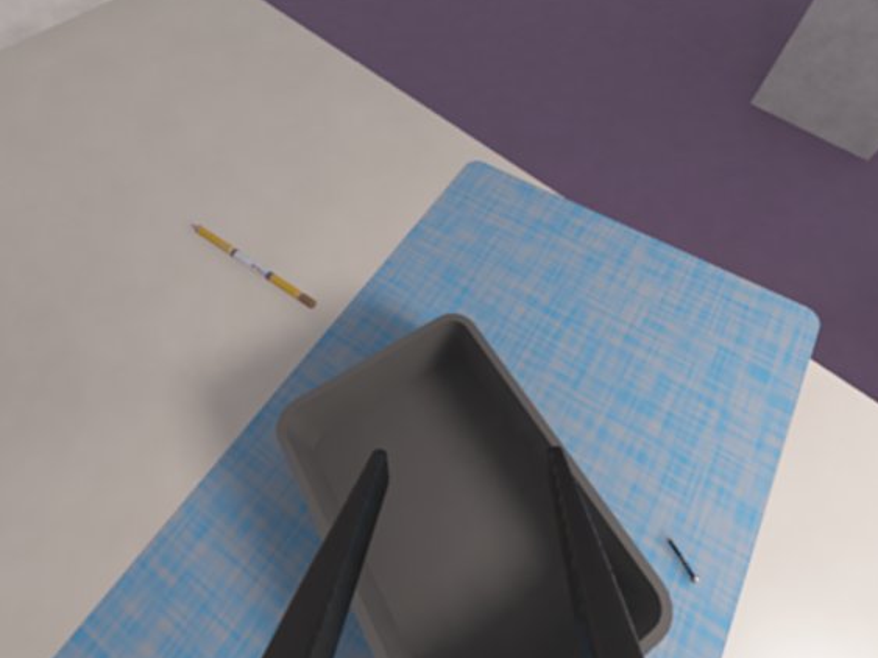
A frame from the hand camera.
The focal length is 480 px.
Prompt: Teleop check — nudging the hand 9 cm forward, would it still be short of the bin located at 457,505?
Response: Yes.

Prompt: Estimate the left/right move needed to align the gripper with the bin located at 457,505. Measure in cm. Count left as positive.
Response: 1.1

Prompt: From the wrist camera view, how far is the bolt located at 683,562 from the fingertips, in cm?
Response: 21.2

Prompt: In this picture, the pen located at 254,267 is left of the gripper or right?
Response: left

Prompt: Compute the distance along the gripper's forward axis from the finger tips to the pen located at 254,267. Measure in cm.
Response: 23.4

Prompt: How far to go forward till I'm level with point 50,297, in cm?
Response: 21.7

